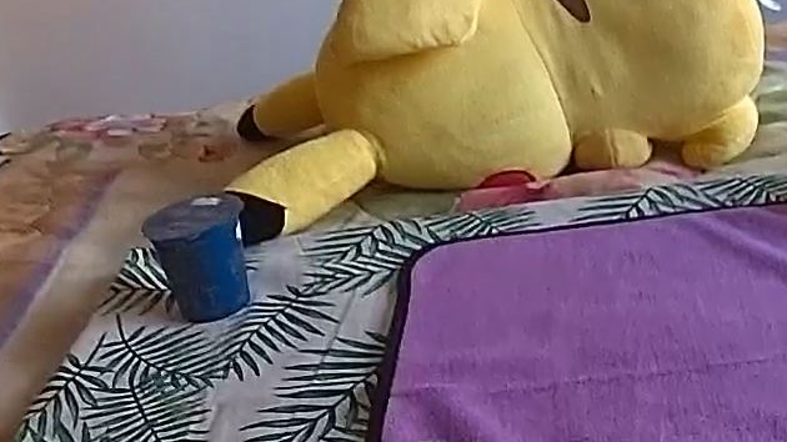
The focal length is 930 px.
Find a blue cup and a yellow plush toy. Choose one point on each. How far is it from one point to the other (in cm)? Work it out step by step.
Blue cup: pixel (204, 255), depth ~ 54.8 cm
Yellow plush toy: pixel (551, 68), depth ~ 73.1 cm
Offset across the image ~ 26.7 cm
Depth offset = 73.1 - 54.8 = 18.3 cm
Straight-line distance = sqrt(offset across the image**2 + depth offset**2) = sqrt(26.7**2 + 18.3**2) = 32.4 cm
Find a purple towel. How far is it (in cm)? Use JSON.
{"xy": [651, 347], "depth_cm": 47.3}
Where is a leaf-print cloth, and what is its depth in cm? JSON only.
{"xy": [262, 392], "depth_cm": 48.8}
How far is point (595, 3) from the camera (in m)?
0.727
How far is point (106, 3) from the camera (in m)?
1.690
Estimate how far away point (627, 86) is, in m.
0.732
